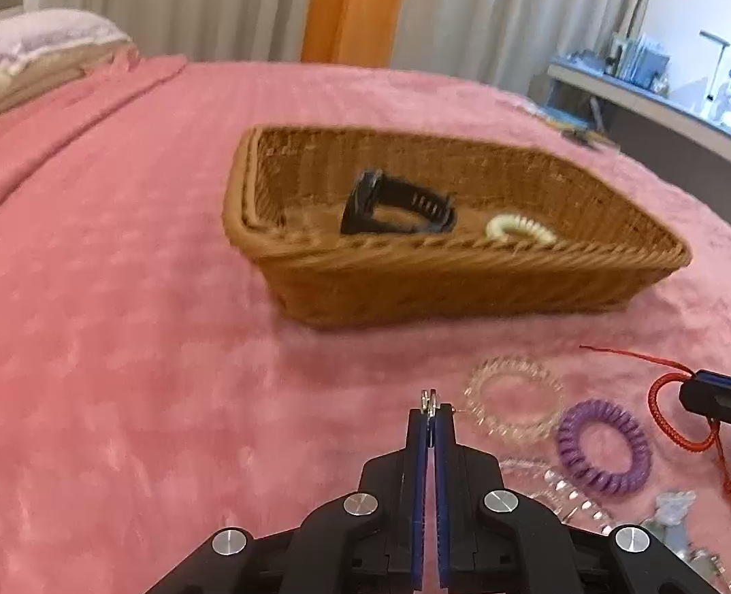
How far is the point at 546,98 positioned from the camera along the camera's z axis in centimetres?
193.8

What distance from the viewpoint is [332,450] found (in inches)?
6.07

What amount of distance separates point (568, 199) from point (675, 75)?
6.978ft

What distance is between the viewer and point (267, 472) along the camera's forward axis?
0.143 meters

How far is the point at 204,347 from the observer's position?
19.1 cm

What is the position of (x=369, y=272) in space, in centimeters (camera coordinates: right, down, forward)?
(0.1, -1.0, 16.7)

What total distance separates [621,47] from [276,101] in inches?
82.88

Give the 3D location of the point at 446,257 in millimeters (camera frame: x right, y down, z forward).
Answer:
(32, -16, 166)

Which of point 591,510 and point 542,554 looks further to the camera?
point 591,510

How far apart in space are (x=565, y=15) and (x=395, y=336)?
91.26 inches

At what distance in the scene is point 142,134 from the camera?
1.525ft

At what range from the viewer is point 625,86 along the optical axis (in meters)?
1.329

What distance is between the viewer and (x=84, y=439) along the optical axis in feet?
0.453

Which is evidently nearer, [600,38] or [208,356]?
[208,356]

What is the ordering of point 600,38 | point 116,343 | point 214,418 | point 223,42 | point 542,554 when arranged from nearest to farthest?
1. point 542,554
2. point 214,418
3. point 116,343
4. point 223,42
5. point 600,38

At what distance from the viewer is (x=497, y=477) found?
0.085 m

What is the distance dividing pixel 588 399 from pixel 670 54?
2.396m
